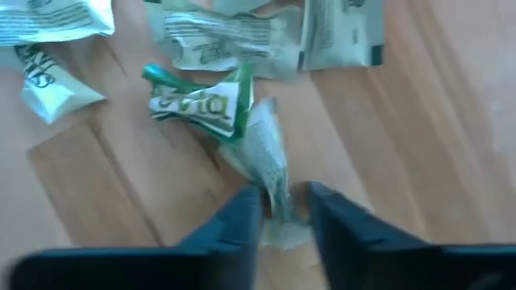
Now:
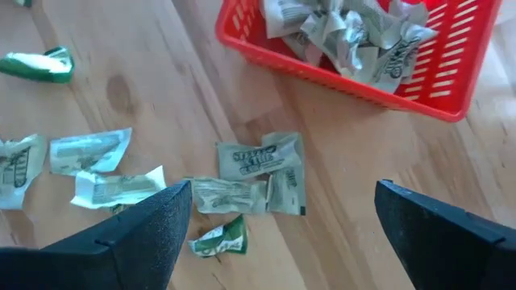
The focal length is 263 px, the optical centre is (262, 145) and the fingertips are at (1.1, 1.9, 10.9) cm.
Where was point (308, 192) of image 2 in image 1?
[386, 19]
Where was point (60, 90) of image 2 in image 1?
out of view
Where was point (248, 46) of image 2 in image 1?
out of view
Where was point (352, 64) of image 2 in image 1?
out of view
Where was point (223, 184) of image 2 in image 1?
[217, 16]
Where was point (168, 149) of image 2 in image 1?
out of view
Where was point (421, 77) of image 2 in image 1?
out of view
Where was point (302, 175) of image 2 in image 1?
out of view
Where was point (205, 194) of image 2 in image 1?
[183, 33]
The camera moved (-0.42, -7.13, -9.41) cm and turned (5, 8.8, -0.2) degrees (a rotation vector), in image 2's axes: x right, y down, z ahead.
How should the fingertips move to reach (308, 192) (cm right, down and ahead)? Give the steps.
In image 1: (386, 19)
Lens distortion: small
Corrected for the turn = (386, 19) rotated by (-5, -8.8, 0.2) degrees = (337, 53)
Shift in y = 53 - 192 = -139 px
Pixels from centre = 53 - 145 = -92 px
Depth = (focal length × move down - pixels from centre × move ahead) / shift = (263 × (-7.13) - (-92) × (-9.41)) / (-139) = (-1875.19 - 865.72) / (-139) = -2740.91 / (-139) = 19.7 cm
Right of the camera = (x - centre x) × depth / focal length = (308 - 262) × 19.7 / 263 = 3.4 cm
Down from the camera = (y - centre y) × depth / focal length = (192 - 145) × 19.7 / 263 = 3.5 cm
Offset = (right, down, depth) - fingertips = (3.4, 3.5, 19.7) - (1.1, 1.9, 10.9) = (2.3, 1.6, 8.8) cm
Between the fingers? no
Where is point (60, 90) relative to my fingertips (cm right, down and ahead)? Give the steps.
In image 1: out of view, so can't triangulate
Depth by eye ≈ 19.2 cm
Right of the camera ≈ -15.0 cm
Down from the camera ≈ -4.1 cm
Offset = (right, down, depth) - fingertips = (-15.0, -4.1, 19.2) - (1.1, 1.9, 10.9) = (-16.1, -6.0, 8.3) cm
Between the fingers? no
